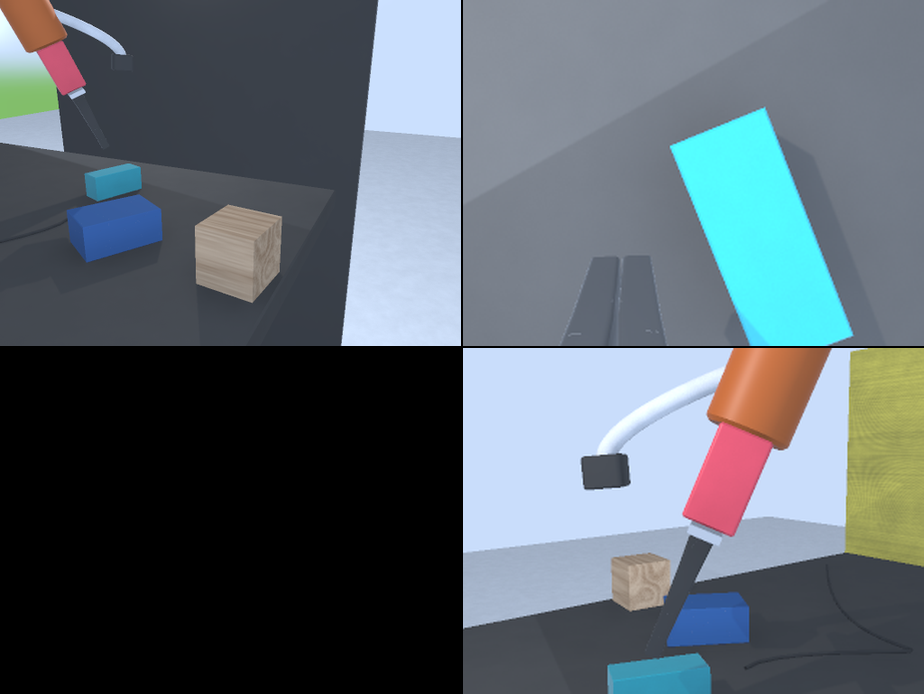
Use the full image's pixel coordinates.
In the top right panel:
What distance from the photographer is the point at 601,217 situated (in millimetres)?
176

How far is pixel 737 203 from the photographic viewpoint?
0.464ft

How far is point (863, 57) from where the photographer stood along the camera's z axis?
0.177 meters

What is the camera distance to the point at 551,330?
0.177 m

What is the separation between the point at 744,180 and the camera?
141 mm

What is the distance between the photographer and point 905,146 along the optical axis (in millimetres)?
180
